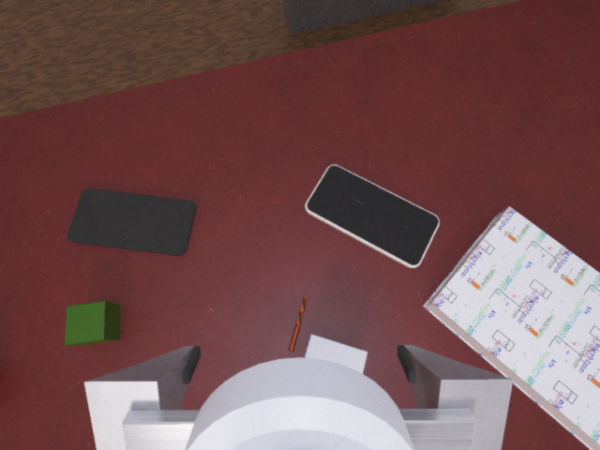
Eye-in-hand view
How far off is the phone at (x=373, y=216) from whoever took this picture?
Answer: 45.3 cm
How far off is the block at (x=92, y=323) from whoever took this picture?
Answer: 38.5 cm
How far off is the surface at (x=344, y=17) from whoever took this picture?
Answer: 159.9 cm
How far off is the book at (x=531, y=318) from whoever took this picture?
Answer: 39.1 cm
How far off is the surface at (x=17, y=292) from whoever took this picture?
Answer: 43.3 cm
How far off is the surface at (x=164, y=186) from whoever took this picture?
Answer: 47.5 cm
